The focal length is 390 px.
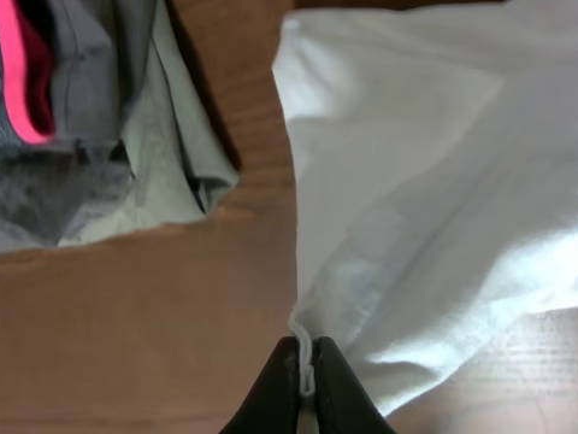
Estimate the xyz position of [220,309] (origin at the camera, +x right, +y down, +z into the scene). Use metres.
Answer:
(-0.057, 0.078, 0.332)

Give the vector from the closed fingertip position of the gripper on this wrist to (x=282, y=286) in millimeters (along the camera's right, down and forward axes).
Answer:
(-8, 20, 211)

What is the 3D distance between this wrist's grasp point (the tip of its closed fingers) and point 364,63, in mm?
168

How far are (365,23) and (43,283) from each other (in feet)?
1.22

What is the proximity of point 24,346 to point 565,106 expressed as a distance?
53.0 centimetres

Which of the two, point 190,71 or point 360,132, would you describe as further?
point 190,71

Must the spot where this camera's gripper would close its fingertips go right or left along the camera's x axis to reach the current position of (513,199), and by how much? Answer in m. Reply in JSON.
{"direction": "right", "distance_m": 0.112}

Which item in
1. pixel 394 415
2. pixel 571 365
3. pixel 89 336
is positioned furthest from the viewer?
pixel 89 336

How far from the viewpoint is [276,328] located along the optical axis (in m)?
0.32

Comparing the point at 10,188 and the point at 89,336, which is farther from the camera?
the point at 89,336

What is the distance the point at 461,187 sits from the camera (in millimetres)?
204

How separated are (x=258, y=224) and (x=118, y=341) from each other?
20.6 centimetres

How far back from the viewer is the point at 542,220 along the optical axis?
0.631 ft

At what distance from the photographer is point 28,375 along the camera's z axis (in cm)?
45.3

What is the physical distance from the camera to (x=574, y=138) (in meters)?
0.19

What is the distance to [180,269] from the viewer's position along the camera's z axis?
330 mm

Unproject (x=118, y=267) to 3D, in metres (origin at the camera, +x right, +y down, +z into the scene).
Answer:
(-0.149, 0.044, 0.350)

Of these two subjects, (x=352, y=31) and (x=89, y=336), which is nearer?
(x=352, y=31)

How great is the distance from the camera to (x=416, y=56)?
0.20 m

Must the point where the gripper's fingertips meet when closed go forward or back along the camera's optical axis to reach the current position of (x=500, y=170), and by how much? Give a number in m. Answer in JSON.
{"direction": "forward", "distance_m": 0.104}

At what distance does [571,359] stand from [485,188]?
15.5 centimetres

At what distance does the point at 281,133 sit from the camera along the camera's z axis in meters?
0.26

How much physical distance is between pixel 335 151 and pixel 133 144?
0.447 ft

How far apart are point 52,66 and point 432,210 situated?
8.62 inches

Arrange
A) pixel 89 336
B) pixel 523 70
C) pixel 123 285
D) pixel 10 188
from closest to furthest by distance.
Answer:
1. pixel 523 70
2. pixel 10 188
3. pixel 123 285
4. pixel 89 336

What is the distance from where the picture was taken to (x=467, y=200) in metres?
0.20

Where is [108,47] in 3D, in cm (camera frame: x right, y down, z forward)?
(-9.5, -9.0, 21.1)
